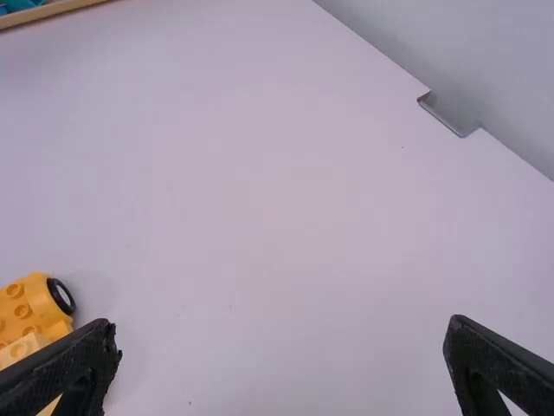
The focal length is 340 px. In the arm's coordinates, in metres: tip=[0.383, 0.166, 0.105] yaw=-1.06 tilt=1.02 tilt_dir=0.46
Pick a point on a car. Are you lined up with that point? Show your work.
Car: pixel (34, 305)
Spot straight below the gripper: (265, 386)
Gap right in the image ≈ -0.140 m
Gap up in the image ≈ 0.040 m
Image right, in the arm's axes = (cos(yaw), sin(yaw)) = (cos(-1.06), sin(-1.06)) = (0.489, -0.872)
Image up, in the arm's axes = (-sin(yaw), cos(yaw)) = (0.872, 0.489)
Move = gap right · image right + gap up · image up = -0.140 · (0.489, -0.872) + 0.040 · (0.872, 0.489) = (-0.034, 0.142) m
Goal = tip + move = (0.383, 0.166) + (-0.034, 0.142) = (0.349, 0.308) m
Distance to move = √((-0.034)² + 0.142²) = 0.146 m
Lined up (within 0.02 m)? 0.146 ≥ 0.02, so no
